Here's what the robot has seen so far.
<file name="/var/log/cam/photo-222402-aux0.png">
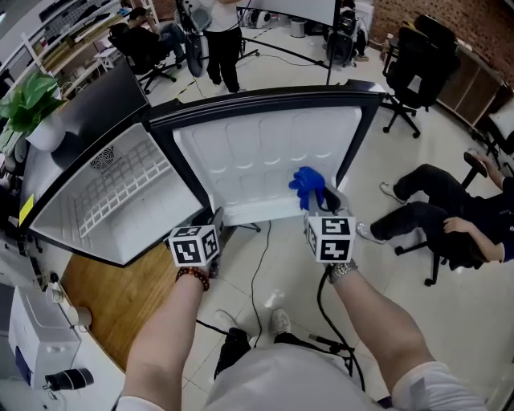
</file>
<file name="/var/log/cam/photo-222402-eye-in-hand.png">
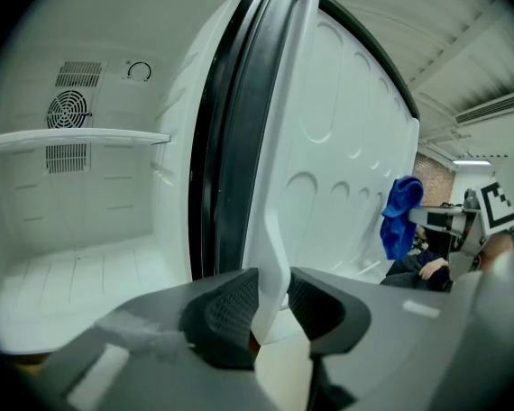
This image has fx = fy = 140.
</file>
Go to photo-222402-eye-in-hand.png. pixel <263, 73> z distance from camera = 7 centimeters
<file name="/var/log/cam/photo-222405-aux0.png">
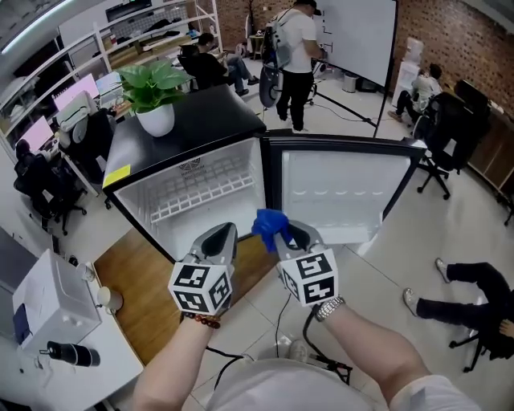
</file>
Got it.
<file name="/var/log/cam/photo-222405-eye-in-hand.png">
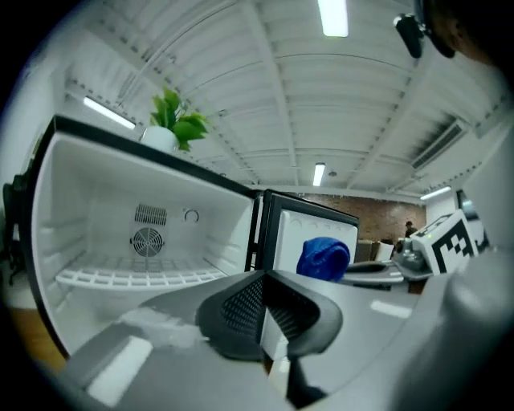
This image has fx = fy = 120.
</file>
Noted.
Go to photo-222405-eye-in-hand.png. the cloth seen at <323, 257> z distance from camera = 11 centimeters
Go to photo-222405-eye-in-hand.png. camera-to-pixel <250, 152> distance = 286 centimeters
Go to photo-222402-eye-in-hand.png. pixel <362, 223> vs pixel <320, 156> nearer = Pixel <320, 156>
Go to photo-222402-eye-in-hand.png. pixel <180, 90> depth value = 10 centimeters
